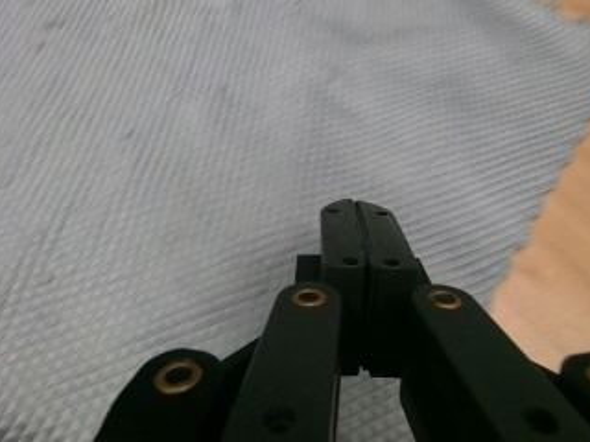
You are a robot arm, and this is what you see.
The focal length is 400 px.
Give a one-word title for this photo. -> Gripper
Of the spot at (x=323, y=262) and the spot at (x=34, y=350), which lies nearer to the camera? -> spot at (x=323, y=262)
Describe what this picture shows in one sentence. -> A closed black robot gripper is positioned over a pale bluish-grey textured cloth, with a light tan surface visible at the right.
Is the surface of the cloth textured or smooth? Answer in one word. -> Textured
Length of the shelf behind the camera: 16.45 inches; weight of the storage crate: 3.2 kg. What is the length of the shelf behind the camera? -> 16.45 inches
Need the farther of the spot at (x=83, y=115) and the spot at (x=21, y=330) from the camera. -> spot at (x=83, y=115)
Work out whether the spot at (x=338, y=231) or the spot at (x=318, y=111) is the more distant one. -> spot at (x=318, y=111)
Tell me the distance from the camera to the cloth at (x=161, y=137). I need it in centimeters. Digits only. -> 16.9
